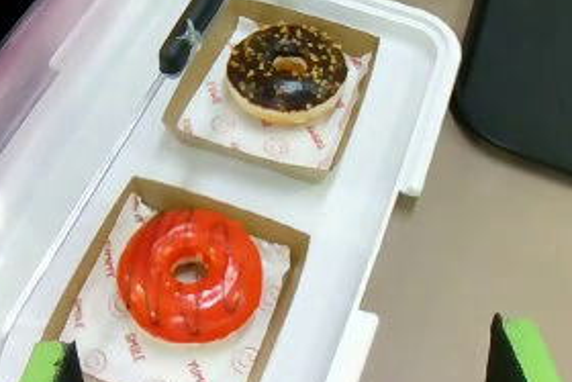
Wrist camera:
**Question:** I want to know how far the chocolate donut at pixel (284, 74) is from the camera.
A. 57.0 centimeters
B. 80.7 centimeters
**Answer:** A

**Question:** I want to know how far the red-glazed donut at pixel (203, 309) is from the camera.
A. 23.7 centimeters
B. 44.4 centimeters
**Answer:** B

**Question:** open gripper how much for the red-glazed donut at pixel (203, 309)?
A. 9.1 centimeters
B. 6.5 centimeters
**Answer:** A

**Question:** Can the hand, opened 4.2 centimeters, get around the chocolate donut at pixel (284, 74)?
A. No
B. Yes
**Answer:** A

